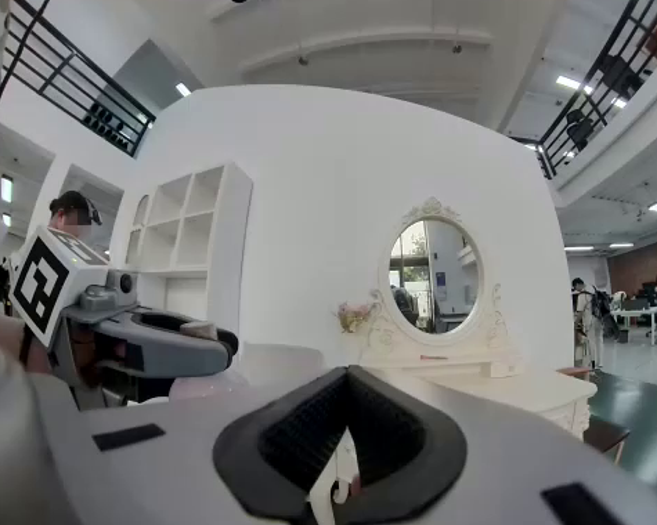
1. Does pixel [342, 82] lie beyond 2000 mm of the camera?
yes
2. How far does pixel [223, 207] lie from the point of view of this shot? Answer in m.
approx. 1.081 m
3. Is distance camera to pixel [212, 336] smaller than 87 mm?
no
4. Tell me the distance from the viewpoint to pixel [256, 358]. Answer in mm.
approx. 1061 mm
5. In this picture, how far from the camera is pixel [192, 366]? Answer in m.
approx. 0.122 m
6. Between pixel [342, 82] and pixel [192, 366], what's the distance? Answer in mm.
approx. 5050 mm
